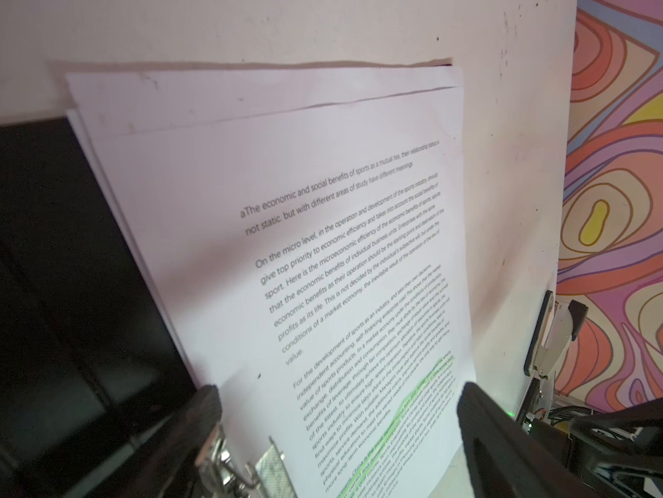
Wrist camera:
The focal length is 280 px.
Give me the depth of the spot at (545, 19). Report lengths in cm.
31.5 centimeters
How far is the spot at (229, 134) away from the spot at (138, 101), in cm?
2.6 centimeters
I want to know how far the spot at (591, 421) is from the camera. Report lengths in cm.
24.6 centimeters
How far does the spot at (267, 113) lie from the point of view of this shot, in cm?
10.5 centimeters
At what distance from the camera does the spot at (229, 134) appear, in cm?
9.7 centimeters
